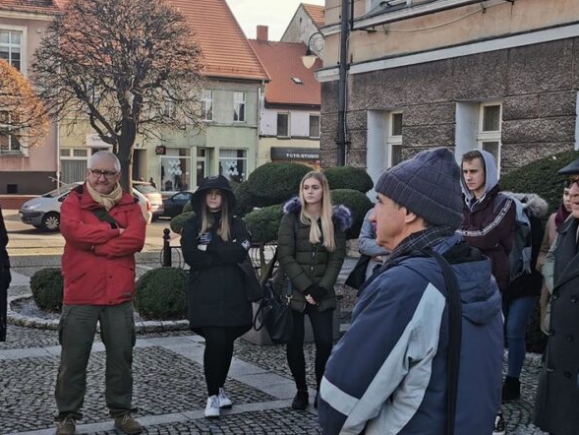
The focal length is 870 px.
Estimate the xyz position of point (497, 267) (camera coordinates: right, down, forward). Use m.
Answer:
(1.38, 0.33, 5.96)

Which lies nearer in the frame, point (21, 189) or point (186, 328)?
point (186, 328)

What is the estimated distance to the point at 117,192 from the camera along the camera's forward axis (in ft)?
19.5

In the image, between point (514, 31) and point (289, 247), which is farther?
point (514, 31)

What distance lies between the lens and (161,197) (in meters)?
33.3

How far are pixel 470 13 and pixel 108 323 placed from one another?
9668mm

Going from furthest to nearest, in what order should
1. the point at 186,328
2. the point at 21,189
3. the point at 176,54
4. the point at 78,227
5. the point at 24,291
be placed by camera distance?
the point at 21,189
the point at 176,54
the point at 24,291
the point at 186,328
the point at 78,227

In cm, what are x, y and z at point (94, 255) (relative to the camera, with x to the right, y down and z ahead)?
(-130, 25, 571)

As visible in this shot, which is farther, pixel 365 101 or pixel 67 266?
pixel 365 101

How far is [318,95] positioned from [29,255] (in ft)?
117

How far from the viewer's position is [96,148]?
143 ft

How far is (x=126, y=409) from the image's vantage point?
5861 mm

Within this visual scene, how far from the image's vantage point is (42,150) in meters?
42.0

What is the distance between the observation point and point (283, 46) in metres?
57.1

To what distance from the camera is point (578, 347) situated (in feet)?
11.9

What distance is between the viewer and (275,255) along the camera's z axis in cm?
666

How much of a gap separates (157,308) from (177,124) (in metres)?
24.3

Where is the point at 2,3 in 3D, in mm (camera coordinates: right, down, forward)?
(-13889, -10375, 41112)

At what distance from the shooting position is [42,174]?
139ft

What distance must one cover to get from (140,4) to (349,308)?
21.5m

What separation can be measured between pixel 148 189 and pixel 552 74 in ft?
71.3

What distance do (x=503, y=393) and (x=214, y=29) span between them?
44.4 m

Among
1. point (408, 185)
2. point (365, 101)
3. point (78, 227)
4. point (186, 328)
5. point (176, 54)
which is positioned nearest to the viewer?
point (408, 185)
